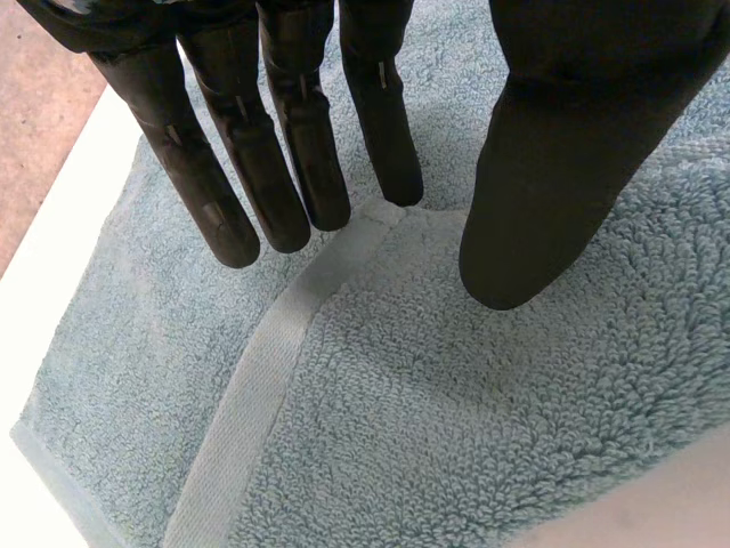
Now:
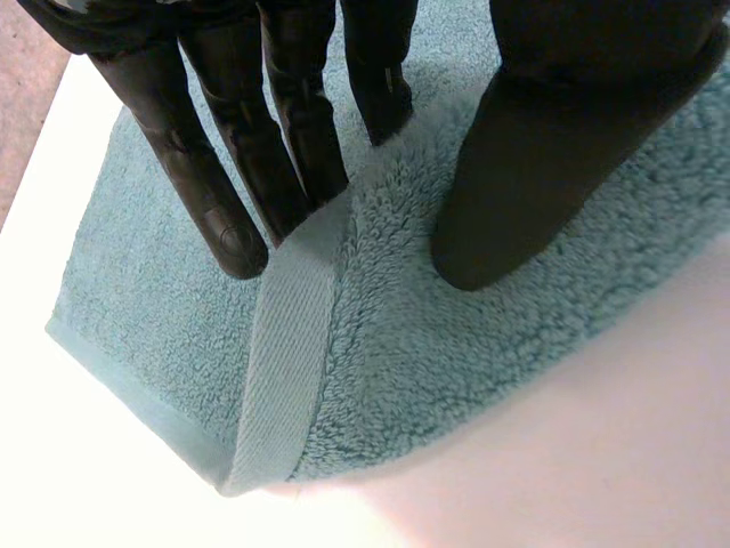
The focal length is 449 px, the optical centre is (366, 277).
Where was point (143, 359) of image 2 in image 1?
[111, 489]
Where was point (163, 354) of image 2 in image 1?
[134, 487]
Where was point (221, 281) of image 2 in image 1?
[204, 407]
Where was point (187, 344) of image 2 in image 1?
[161, 479]
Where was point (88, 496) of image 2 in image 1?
out of view
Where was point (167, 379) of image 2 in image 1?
[135, 520]
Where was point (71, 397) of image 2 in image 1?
[26, 519]
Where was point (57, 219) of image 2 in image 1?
[42, 305]
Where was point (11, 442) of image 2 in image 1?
out of view
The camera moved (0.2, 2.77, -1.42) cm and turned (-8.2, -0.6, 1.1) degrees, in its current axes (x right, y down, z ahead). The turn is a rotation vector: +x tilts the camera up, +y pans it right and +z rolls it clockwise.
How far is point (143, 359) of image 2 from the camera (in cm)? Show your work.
In image 1: (111, 489)
Lens distortion: small
With the camera's turn undone = (111, 489) rotated by (8.2, 0.6, -1.1) degrees = (134, 418)
Parallax in y = 418 − 359 = 59 px
Pixels from centre = 418 − 277 = 141 px
Depth = (focal length × move down − pixels from centre × move ahead) ÷ parallax = (449 × 2.77 − 141 × (-1.42)) ÷ 59 = (1243.73 − (-200.22)) ÷ 59 = 1443.95 ÷ 59 = 24.5 cm
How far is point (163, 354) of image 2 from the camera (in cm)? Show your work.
In image 1: (134, 487)
Lens distortion: small
With the camera's turn undone = (134, 487) rotated by (8.2, 0.6, -1.1) degrees = (155, 416)
Parallax in y = 416 − 354 = 62 px
Pixels from centre = 416 − 277 = 139 px
Depth = (focal length × move down − pixels from centre × move ahead) ÷ parallax = (449 × 2.77 − 139 × (-1.42)) ÷ 62 = (1243.73 − (-197.38)) ÷ 62 = 1441.11 ÷ 62 = 23.2 cm
